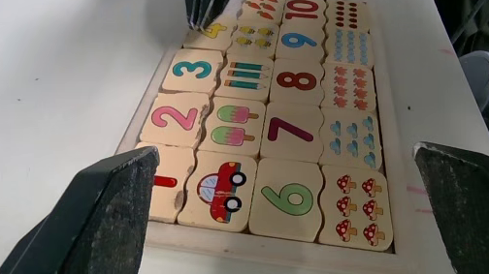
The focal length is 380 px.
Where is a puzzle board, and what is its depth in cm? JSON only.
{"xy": [267, 197], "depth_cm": 16.0}
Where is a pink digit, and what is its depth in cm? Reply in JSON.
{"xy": [185, 121], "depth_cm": 18.9}
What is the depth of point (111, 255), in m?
0.069
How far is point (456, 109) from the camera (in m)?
0.203
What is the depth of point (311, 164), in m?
0.172
